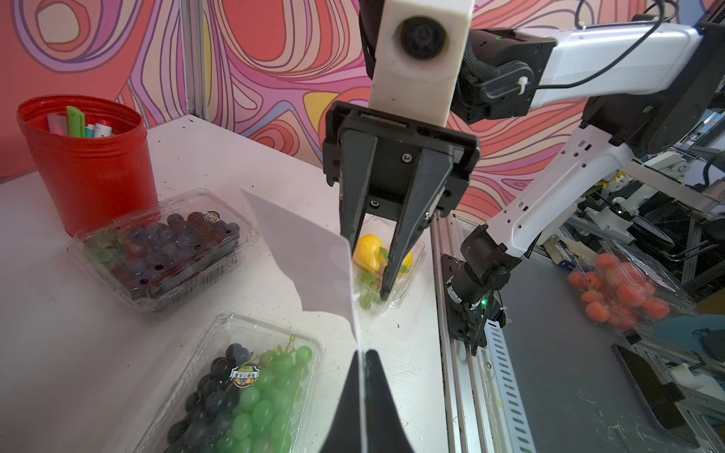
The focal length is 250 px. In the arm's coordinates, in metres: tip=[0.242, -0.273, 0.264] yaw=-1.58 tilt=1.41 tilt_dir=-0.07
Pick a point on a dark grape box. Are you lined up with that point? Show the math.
Dark grape box: pixel (238, 403)
Spot straight below the gripper: below the picture
Offset right in the picture ≈ -0.056 m
Offset up in the picture ≈ 0.049 m
Picture right, in the arm's axes = (cos(yaw), sin(yaw)) = (cos(-1.58), sin(-1.58)) = (-0.009, -1.000)
Picture up, in the arm's axes = (-sin(yaw), cos(yaw)) = (1.000, -0.009)
Move = offset right × picture right + offset up × picture up = -0.056 × (-0.009, -1.000) + 0.049 × (1.000, -0.009) = (0.050, 0.056) m
New position = tip + move = (0.242, -0.273) + (0.050, 0.056) = (0.292, -0.217) m
Length of the move = √(0.050² + 0.056²) = 0.075 m
Lined up (within 0.02 m)? 0.075 ≥ 0.02, so no
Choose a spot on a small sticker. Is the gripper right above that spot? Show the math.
Small sticker: pixel (245, 375)
Spot straight below the gripper: below the picture
Offset right in the picture ≈ -0.058 m
Offset up in the picture ≈ 0.071 m
Picture right, in the arm's axes = (cos(yaw), sin(yaw)) = (cos(-1.58), sin(-1.58)) = (-0.009, -1.000)
Picture up, in the arm's axes = (-sin(yaw), cos(yaw)) = (1.000, -0.009)
Move = offset right × picture right + offset up × picture up = -0.058 × (-0.009, -1.000) + 0.071 × (1.000, -0.009) = (0.072, 0.057) m
New position = tip + move = (0.242, -0.273) + (0.072, 0.057) = (0.314, -0.216) m
Length of the move = √(0.072² + 0.057²) = 0.092 m
Lined up (within 0.02 m)? 0.092 ≥ 0.02, so no
